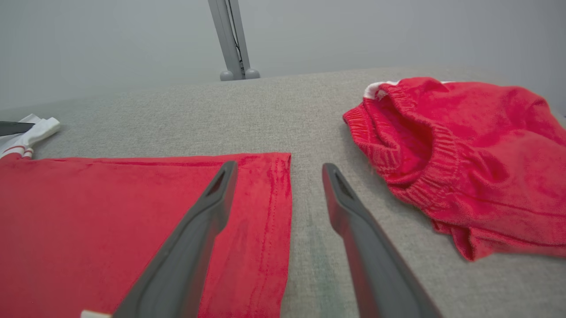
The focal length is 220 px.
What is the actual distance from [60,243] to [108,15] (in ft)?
1.879

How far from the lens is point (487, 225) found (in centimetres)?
11.6

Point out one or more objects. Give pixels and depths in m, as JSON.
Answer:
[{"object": "metal post", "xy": [230, 40], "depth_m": 0.537}]

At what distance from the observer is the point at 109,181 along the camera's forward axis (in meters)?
0.182

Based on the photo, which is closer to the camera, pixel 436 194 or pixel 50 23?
pixel 436 194

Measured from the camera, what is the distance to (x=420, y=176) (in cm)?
12.9

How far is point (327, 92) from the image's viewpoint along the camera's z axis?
267 mm

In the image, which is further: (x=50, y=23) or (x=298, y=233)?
(x=50, y=23)

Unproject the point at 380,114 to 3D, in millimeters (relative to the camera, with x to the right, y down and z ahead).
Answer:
(82, -36, 182)

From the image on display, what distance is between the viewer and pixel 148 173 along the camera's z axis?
0.186 m

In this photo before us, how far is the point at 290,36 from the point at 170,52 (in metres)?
0.309

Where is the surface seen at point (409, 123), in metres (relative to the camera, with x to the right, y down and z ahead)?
(0.094, -0.025, 0.162)

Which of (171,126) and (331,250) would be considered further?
(171,126)

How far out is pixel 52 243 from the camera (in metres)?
0.149

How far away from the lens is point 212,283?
4.98 inches

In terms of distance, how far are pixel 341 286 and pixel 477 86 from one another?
19.8 cm

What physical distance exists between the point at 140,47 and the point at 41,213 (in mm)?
525

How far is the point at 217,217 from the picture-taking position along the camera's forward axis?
0.081 metres
